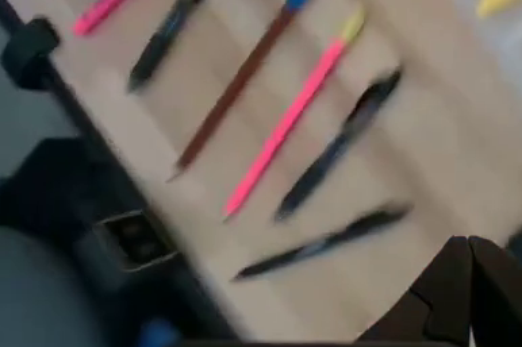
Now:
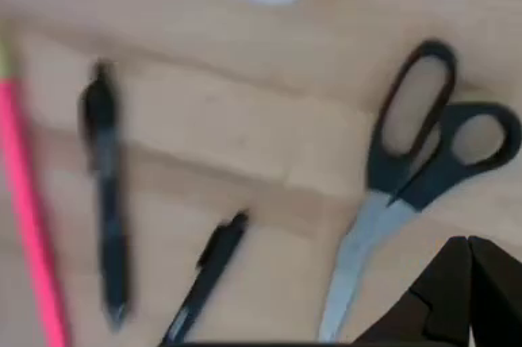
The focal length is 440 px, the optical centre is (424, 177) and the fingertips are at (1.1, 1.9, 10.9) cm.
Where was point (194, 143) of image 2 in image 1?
[412, 145]
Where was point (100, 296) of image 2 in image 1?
[281, 196]
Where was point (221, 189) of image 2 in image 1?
[403, 183]
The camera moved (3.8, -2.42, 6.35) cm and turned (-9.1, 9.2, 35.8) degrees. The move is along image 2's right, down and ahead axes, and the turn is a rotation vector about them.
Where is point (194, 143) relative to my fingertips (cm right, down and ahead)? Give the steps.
In image 1: (412, 145)
Lens distortion: small
Without the rotation = (412, 145) rotated by (9.1, -9.2, -35.8) degrees = (305, 112)
Parallax in x = 305 - 194 = 111 px
Pixels from centre = 305 - 424 = -119 px
Depth = (focal length · move right - pixels from centre · move ahead) / parallax = (440 · 3.8 - (-119) · 6.35) / 111 = (1672 - (-755.65)) / 111 = 2427.65 / 111 = 21.9 cm
Right of the camera = (x - centre x) · depth / focal length = (194 - 424) · 21.9 / 440 = -11.4 cm
Down from the camera = (y - centre y) · depth / focal length = (143 - 177) · 21.9 / 440 = -1.7 cm
Offset = (right, down, depth) - fingertips = (-11.4, -1.7, 21.9) - (1.1, 1.9, 10.9) = (-12.5, -3.6, 11.0) cm
Between the fingers? no
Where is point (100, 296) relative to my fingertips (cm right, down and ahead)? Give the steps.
In image 1: (281, 196)
Lens distortion: small
Without the rotation = (281, 196) rotated by (9.1, -9.2, -35.8) degrees = (224, 236)
Parallax in x = 224 - 100 = 124 px
Pixels from centre = 224 - 424 = -200 px
Depth = (focal length · move right - pixels from centre · move ahead) / parallax = (440 · 3.8 - (-200) · 6.35) / 124 = (1672 - (-1270)) / 124 = 2942 / 124 = 23.7 cm
Right of the camera ≈ -17.6 cm
Down from the camera ≈ 6.5 cm
Offset = (right, down, depth) - fingertips = (-17.6, 6.5, 23.7) - (1.1, 1.9, 10.9) = (-18.7, 4.6, 12.8) cm
Between the fingers? no
